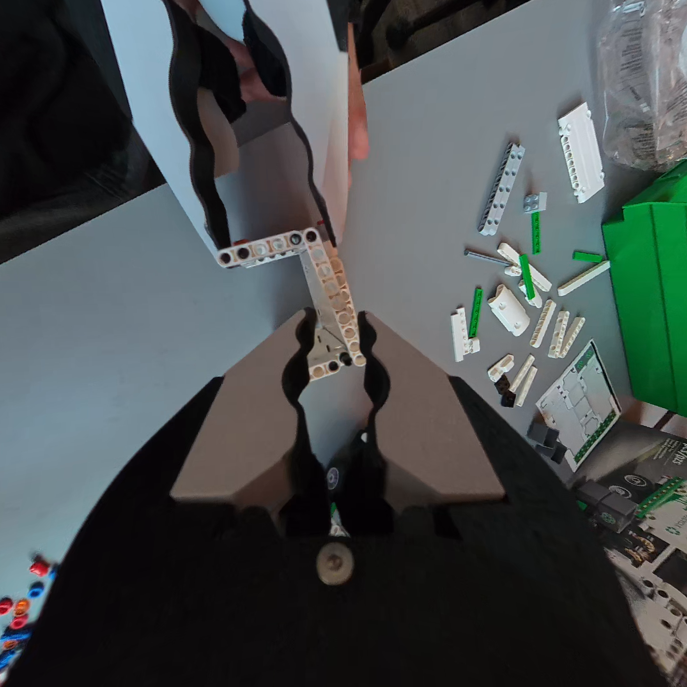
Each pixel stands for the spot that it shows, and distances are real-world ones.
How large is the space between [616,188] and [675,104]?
0.267 ft

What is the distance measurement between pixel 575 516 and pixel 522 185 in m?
0.35

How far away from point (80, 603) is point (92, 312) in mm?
199

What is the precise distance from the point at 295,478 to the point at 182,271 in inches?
7.55

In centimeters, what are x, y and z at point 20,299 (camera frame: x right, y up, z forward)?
(-18.9, 2.6, 18.2)

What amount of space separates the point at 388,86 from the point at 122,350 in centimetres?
27.8

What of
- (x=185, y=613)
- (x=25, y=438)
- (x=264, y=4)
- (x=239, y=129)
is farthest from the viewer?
(x=239, y=129)

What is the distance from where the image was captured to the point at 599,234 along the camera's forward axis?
0.38 metres

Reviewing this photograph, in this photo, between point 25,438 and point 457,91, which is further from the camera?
point 457,91

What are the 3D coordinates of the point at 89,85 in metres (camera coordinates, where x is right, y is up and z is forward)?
(-0.199, 0.201, 0.245)

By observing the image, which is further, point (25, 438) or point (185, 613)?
point (25, 438)

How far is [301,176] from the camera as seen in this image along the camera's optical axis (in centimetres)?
23.4

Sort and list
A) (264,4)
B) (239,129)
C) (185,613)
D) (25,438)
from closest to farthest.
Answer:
(185,613), (264,4), (25,438), (239,129)

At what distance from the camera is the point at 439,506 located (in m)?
0.06

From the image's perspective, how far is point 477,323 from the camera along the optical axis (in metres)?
0.32

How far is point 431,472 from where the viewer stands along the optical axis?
67mm

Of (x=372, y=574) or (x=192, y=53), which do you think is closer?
(x=372, y=574)

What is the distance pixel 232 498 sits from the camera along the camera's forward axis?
6.2 centimetres

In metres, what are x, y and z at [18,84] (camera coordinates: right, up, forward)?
(-0.218, 0.174, 0.210)

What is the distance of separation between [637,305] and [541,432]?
0.20 m

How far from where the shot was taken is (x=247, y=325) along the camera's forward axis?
9.25 inches

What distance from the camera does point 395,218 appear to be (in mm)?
270

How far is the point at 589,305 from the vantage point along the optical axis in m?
0.39
